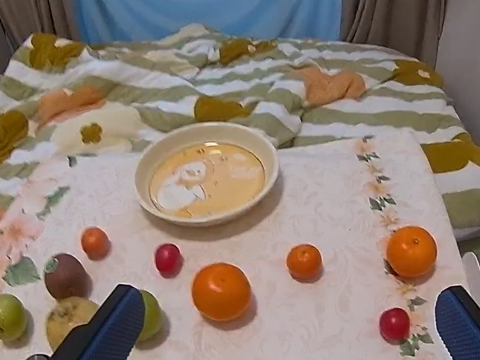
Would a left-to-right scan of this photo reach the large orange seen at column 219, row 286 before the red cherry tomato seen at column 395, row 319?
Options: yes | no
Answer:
yes
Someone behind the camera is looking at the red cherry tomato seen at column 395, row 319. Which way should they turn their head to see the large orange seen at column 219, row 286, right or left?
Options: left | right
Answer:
left
